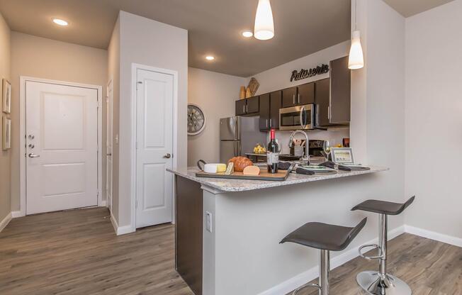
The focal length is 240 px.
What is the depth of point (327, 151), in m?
2.731
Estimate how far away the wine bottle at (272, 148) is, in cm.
173.9
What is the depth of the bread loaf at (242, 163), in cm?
176.8
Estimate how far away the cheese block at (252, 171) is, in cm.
163.3
